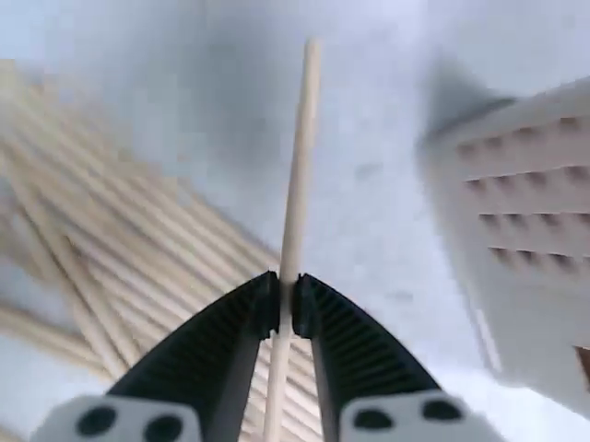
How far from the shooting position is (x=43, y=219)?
162mm

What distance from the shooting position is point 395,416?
7.5 centimetres

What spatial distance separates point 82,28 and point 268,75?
7.4 centimetres

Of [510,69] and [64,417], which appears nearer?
[64,417]

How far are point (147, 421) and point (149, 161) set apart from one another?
0.397 feet

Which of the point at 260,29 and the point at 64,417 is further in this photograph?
the point at 260,29

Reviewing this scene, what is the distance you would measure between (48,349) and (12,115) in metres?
0.092

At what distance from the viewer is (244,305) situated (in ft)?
0.378

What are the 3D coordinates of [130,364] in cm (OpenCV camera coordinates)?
(-7.2, 5.9, 17.2)

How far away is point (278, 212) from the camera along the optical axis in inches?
7.33

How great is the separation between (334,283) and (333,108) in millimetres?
81

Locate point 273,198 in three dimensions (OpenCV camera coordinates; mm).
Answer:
(-14, -10, 185)

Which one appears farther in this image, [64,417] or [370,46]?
[370,46]

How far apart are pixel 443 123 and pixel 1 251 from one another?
0.199 m

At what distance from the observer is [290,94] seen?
0.602 feet

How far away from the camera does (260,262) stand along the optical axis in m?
0.185

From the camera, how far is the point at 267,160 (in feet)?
0.602

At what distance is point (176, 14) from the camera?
6.67 inches

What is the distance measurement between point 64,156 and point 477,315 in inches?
7.97

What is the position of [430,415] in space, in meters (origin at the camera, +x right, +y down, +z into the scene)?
(0.023, 0.035, 0.075)

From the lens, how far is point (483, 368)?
0.216m
